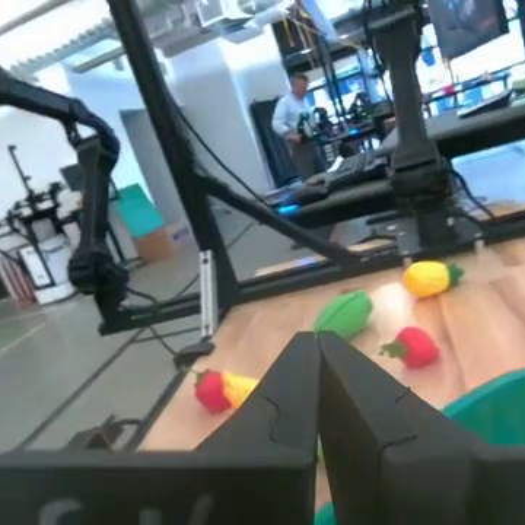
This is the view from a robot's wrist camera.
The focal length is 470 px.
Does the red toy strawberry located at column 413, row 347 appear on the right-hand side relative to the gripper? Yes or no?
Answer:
Yes
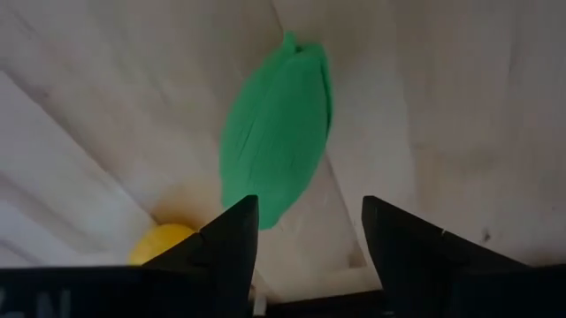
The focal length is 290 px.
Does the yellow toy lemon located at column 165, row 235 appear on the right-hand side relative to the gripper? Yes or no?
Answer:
No
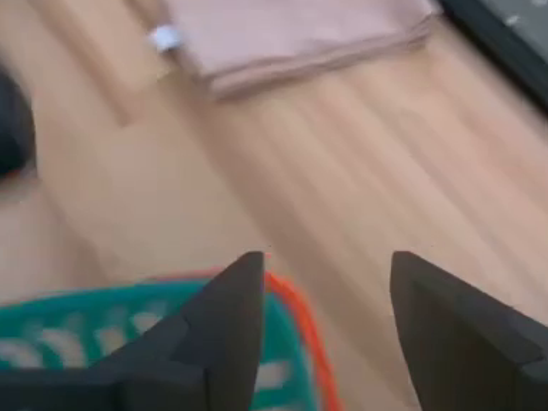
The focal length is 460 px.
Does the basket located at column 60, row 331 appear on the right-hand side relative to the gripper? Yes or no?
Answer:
No
